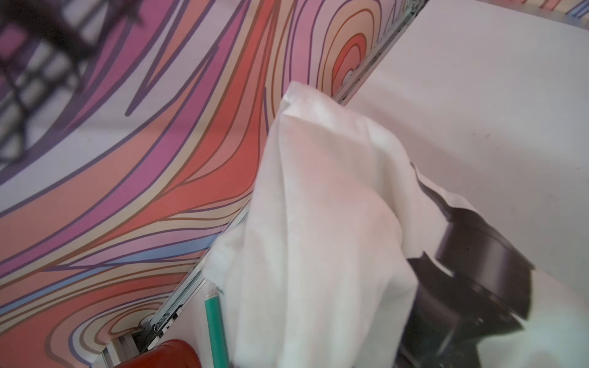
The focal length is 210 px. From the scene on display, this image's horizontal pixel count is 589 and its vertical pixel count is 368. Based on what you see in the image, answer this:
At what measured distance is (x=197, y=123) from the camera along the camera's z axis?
0.683 ft

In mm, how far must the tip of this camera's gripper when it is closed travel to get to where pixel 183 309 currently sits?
271

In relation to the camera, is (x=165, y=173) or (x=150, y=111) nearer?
(x=150, y=111)

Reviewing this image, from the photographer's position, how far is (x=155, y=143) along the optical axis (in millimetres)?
188

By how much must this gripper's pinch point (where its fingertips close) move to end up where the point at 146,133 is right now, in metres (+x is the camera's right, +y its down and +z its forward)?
(-0.128, -0.089, 0.084)

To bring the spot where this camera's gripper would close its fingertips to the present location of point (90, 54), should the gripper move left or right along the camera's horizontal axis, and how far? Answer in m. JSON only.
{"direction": "left", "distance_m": 0.127}

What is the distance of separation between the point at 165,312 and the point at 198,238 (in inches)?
4.76

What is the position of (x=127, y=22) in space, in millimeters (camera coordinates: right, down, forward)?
(-108, -95, 131)

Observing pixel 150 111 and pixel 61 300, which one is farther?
pixel 61 300

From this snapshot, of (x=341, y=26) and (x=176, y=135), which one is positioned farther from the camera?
(x=341, y=26)

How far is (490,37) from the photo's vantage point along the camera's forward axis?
291 millimetres

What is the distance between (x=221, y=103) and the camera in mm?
215

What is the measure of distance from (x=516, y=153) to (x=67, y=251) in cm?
47.2

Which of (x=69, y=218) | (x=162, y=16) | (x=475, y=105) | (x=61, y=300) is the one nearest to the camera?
(x=162, y=16)

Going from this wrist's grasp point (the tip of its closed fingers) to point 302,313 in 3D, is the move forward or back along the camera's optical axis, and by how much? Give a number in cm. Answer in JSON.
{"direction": "back", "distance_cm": 1.9}

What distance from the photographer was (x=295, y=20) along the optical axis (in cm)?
22.5

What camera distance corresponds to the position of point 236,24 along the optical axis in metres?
0.182

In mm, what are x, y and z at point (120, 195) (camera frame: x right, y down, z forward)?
(-163, 13, 190)

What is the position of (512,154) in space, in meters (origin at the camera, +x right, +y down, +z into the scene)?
(0.252, -0.029, 0.240)

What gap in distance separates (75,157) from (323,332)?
0.651 ft

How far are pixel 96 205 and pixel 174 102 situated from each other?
0.109m

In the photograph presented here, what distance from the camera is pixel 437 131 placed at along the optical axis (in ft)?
0.881

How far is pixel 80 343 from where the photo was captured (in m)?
0.257

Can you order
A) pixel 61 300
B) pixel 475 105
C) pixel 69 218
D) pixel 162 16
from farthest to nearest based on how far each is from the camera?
pixel 475 105 → pixel 61 300 → pixel 69 218 → pixel 162 16

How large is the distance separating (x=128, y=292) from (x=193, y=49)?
29.0 cm

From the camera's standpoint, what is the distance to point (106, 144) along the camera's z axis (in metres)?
0.160

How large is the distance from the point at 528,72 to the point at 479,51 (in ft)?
0.202
